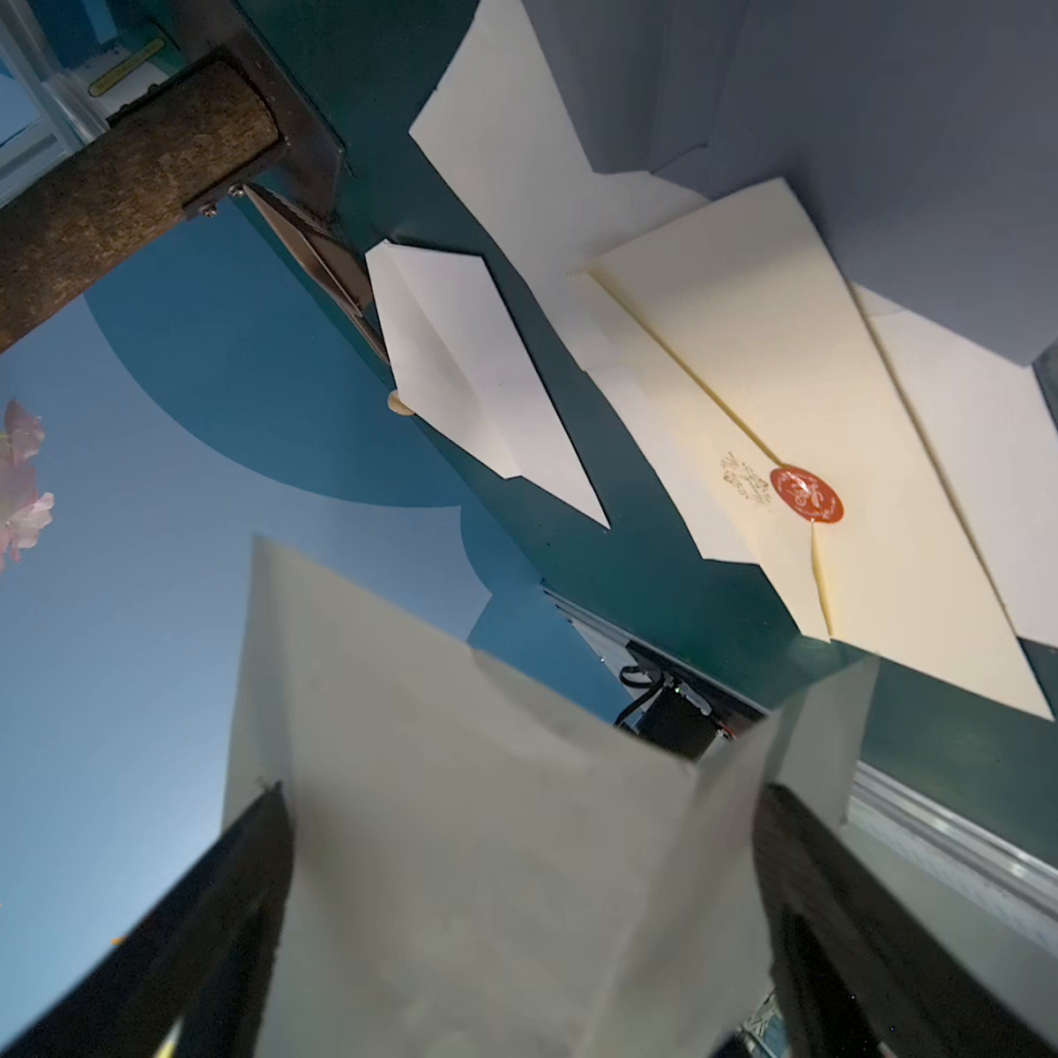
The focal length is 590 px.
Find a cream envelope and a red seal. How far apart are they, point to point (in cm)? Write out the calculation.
Cream envelope: pixel (730, 284), depth: about 18.9 cm
Red seal: pixel (806, 494), depth: about 23.6 cm
Offset across the image: about 7.8 cm
Depth offset = 23.6 - 18.9 = 4.7 cm
Distance = sqrt(offset across the image^2 + depth offset^2) = sqrt(7.8^2 + 4.7^2) = 9.1 cm
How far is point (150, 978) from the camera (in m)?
0.07
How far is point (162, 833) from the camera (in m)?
0.71
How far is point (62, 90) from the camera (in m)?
0.41
